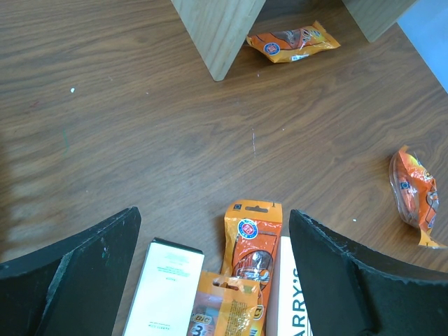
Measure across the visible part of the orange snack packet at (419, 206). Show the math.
Physical size ≈ 16.2 cm
Opposite edges: (403, 146), (431, 247)
Apparent size = sqrt((431 - 403)^2 + (247 - 146)^2) = 105 px
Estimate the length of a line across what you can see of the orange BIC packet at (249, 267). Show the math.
Physical size ≈ 5.7 cm
Opposite edges: (223, 266), (272, 269)
Apparent size = sqrt((272 - 223)^2 + (269 - 266)^2) = 49 px
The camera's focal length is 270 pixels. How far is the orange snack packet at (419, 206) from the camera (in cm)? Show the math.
Depth = focal length * physical size / apparent size = 270 * 16.2 / 105 = 41.7 cm
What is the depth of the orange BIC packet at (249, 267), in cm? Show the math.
Depth = focal length * physical size / apparent size = 270 * 5.7 / 49 = 31.4 cm
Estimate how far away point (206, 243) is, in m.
0.326
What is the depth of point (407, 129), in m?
0.526
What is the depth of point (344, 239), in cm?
10.1
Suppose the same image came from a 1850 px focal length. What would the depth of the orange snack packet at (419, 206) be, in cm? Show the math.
Depth = focal length * physical size / apparent size = 1850 * 16.2 / 105 = 285.4 cm
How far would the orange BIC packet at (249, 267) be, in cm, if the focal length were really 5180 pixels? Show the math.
Depth = focal length * physical size / apparent size = 5180 * 5.7 / 49 = 602.6 cm
